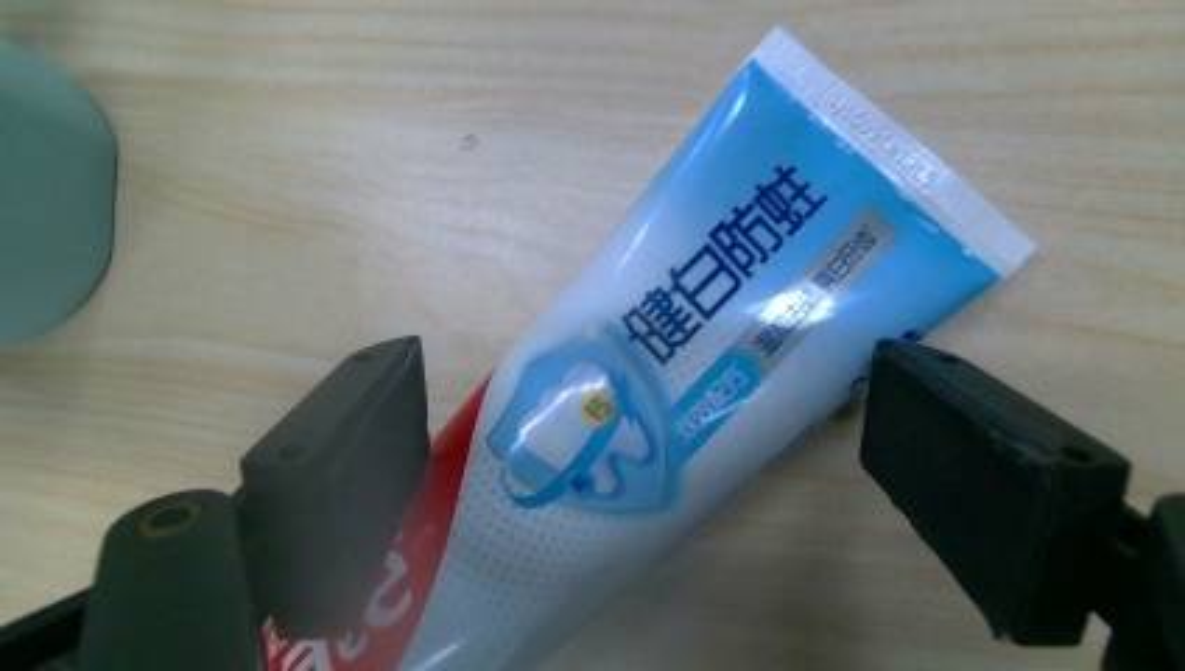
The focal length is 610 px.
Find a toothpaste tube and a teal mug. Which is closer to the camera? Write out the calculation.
Toothpaste tube: at (803, 244), depth ≈ 10.1 cm
Teal mug: at (54, 132), depth ≈ 12.7 cm
Depths: 10.1 < 12.7
Closer to the camera: toothpaste tube
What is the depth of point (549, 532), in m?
0.096
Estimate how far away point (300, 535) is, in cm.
6.3
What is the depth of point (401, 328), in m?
0.129
